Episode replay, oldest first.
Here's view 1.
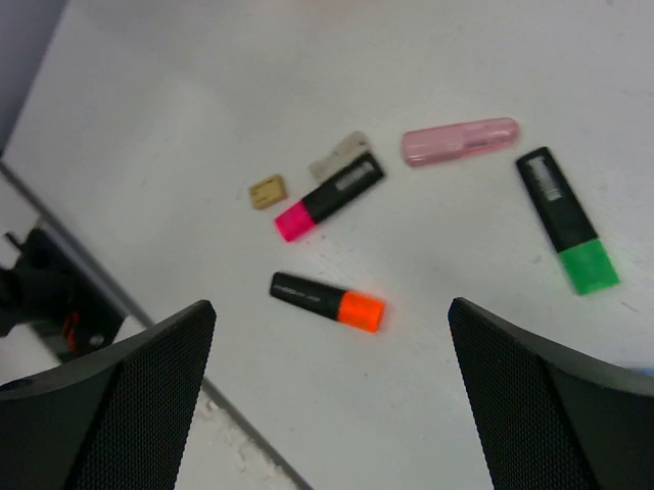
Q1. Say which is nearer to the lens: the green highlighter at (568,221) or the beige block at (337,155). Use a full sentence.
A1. The green highlighter at (568,221) and the beige block at (337,155) differ in depth, and the closer of them is the green highlighter.

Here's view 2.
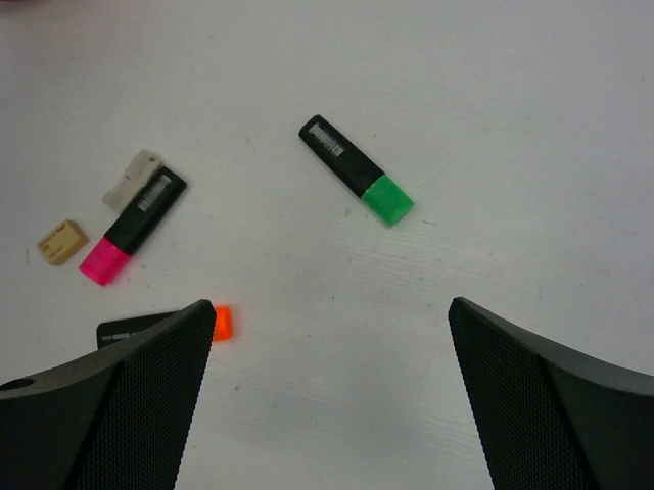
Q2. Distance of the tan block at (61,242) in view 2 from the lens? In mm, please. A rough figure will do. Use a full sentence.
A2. From the lens, the tan block at (61,242) in view 2 is about 317 mm away.

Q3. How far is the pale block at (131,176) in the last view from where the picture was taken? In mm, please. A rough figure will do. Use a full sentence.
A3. The distance between the camera and the pale block at (131,176) in the last view comes out to 320 mm.

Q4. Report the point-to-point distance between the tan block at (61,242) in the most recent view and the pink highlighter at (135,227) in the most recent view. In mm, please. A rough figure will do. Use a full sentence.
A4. The tan block at (61,242) in the most recent view and the pink highlighter at (135,227) in the most recent view are 64 mm apart.

